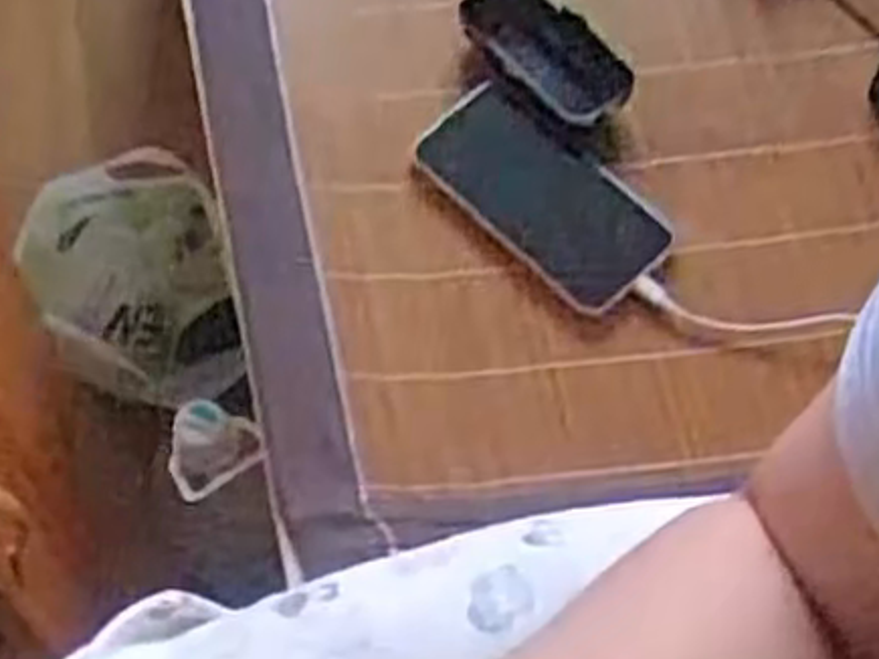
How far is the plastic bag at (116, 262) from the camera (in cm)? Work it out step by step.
Opposite edges: (138, 147), (136, 403)
True size ≈ 19.5 cm
Size in pixels = √((138 - 136)² + (403 - 147)²) = 256 px
Focal length ≈ 1400 px
Depth = focal length × true size / size in pixels = 1400 × 19.5 / 256 = 106.6 cm
